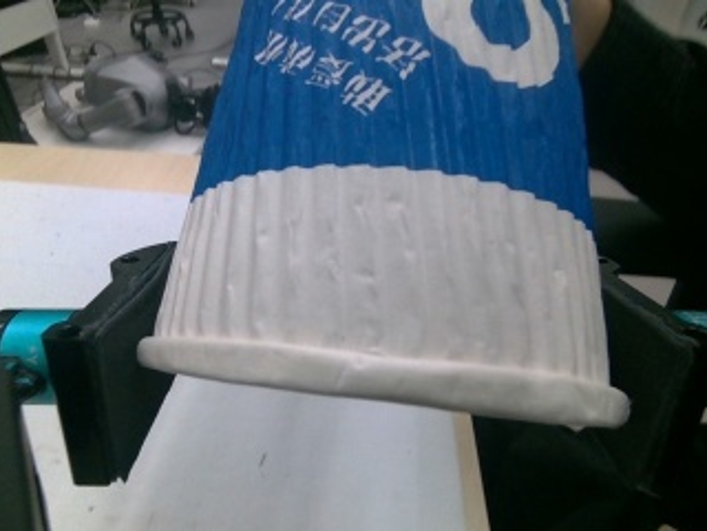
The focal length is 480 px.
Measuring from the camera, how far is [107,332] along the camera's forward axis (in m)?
0.068

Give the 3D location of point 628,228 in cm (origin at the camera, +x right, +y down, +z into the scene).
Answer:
(20.9, -2.8, 38.3)

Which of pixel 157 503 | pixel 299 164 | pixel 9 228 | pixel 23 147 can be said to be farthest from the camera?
pixel 23 147

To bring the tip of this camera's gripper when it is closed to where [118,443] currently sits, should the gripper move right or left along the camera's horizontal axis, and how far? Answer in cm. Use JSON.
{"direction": "left", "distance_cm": 3.8}

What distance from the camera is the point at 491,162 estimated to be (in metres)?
0.067

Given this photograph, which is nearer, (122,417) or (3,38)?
(122,417)

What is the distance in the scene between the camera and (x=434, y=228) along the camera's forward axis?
0.207ft

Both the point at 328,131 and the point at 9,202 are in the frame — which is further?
the point at 9,202

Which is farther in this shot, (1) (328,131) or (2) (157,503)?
(2) (157,503)

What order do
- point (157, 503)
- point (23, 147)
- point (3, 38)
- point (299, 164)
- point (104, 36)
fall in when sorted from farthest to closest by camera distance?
point (104, 36) → point (3, 38) → point (23, 147) → point (157, 503) → point (299, 164)

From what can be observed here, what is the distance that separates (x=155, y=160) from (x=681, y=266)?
0.515 m

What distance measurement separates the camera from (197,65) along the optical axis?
263.2cm

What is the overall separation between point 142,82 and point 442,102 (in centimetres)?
199.1

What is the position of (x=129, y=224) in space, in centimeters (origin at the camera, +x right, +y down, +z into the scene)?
(-21.3, -3.9, 43.8)

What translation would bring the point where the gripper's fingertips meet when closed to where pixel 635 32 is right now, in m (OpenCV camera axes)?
(0.141, -0.125, 0.138)

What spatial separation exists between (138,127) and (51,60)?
1.021 m

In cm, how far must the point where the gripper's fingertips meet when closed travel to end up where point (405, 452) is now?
20.4

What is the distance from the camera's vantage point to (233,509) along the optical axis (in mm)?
251

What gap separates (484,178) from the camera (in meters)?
0.066

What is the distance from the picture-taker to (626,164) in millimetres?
289

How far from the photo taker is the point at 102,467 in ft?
0.237

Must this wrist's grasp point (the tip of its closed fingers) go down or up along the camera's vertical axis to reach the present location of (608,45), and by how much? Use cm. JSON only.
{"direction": "up", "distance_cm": 11.7}

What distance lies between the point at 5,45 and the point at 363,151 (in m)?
2.559

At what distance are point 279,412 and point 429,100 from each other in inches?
10.44

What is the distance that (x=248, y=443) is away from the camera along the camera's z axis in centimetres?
28.1

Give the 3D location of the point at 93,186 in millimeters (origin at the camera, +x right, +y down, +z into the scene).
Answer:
(-274, -83, 485)

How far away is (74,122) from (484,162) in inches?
82.21
